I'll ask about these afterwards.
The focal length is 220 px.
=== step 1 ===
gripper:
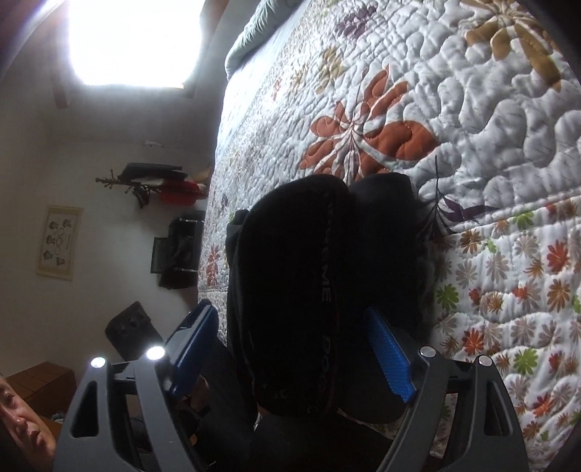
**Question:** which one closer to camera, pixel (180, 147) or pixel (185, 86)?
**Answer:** Pixel (185, 86).

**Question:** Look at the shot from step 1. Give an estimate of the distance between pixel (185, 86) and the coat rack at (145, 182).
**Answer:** 1.13 m.

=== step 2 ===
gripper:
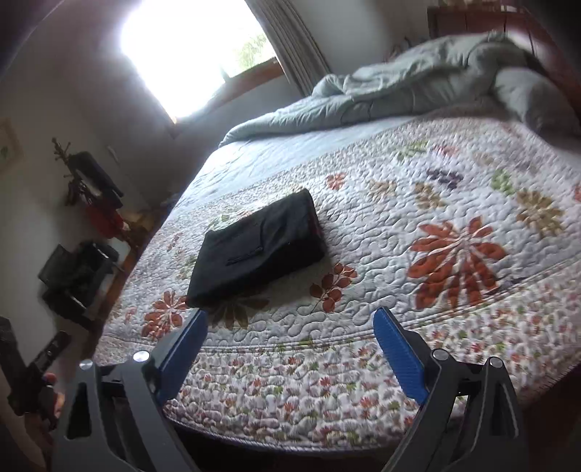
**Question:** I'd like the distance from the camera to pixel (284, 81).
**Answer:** 1.61 m.

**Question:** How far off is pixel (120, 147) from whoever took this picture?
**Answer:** 1.92 m.

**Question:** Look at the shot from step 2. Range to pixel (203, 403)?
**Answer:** 0.27 m.

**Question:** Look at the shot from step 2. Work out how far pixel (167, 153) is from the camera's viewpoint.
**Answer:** 2.09 m.

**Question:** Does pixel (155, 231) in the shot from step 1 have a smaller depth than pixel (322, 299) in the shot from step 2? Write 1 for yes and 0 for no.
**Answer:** 0

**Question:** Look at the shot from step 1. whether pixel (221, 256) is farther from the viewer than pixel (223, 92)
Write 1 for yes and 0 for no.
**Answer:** 0

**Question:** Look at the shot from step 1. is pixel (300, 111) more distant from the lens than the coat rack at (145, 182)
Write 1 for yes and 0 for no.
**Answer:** 0

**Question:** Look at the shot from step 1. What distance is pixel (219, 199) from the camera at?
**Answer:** 0.78 m.

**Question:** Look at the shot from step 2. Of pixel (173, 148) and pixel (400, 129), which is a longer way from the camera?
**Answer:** Pixel (173, 148).

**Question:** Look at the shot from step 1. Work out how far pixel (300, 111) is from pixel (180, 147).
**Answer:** 3.00 m.

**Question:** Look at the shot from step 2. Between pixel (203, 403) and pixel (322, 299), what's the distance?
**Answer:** 0.26 m.

